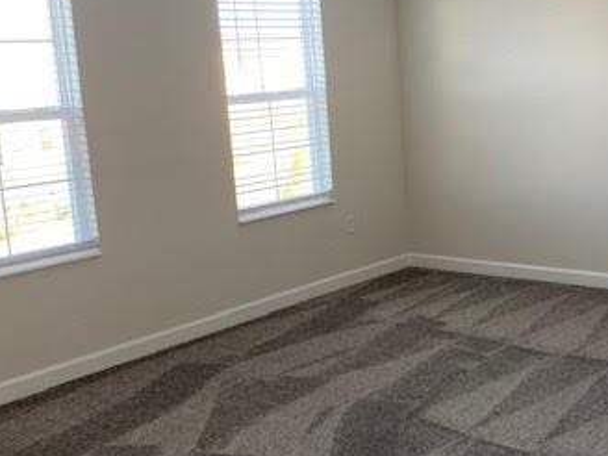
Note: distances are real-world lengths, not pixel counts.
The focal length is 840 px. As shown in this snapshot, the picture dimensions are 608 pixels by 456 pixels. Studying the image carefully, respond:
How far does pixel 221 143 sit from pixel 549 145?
80.4 inches

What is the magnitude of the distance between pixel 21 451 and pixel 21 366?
0.69 m

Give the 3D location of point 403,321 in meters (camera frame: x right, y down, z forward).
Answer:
(0.57, 0.53, 4.76)

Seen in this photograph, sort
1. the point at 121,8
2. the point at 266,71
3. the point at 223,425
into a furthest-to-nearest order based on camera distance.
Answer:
the point at 266,71
the point at 121,8
the point at 223,425

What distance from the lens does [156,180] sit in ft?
14.8

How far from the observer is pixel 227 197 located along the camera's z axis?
4.85 metres

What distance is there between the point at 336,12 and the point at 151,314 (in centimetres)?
225

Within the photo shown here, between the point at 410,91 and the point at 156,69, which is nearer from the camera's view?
the point at 156,69

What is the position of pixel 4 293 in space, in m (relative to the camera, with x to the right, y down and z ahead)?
(-1.37, 0.30, 3.99)

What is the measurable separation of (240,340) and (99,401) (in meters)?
0.96

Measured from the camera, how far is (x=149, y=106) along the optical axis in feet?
14.6

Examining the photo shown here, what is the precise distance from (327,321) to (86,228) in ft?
4.76

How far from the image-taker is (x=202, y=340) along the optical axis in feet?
15.5

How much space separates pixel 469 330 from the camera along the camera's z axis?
14.7ft

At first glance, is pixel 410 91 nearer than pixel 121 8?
No

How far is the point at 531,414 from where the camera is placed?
338 cm

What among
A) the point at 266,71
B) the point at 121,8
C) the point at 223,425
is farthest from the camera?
the point at 266,71

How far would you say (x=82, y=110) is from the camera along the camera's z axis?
4.19 metres

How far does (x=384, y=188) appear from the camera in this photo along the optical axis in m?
5.85

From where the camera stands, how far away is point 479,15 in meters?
5.35

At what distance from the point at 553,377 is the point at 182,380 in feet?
5.77

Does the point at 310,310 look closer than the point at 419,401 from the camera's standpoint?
No

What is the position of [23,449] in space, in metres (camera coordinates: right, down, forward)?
(-1.13, 0.90, 3.48)
